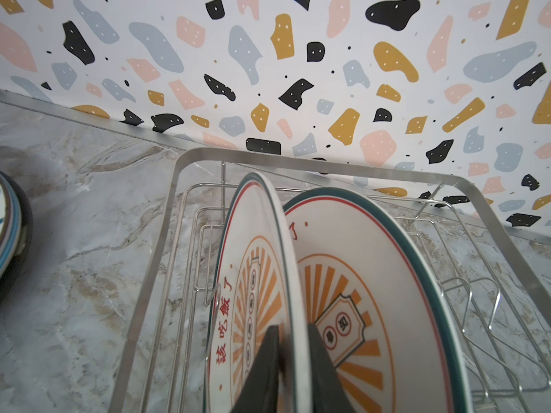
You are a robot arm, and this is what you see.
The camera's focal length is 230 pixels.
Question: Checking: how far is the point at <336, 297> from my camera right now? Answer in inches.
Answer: 5.2 inches

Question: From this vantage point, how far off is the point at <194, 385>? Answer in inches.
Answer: 7.9 inches

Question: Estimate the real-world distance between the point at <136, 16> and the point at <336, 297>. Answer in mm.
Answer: 338 millimeters

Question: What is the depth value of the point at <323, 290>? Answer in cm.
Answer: 14.2 centimeters

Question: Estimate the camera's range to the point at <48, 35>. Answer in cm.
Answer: 29.5 centimeters

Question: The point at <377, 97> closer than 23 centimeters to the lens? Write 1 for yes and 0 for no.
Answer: 0

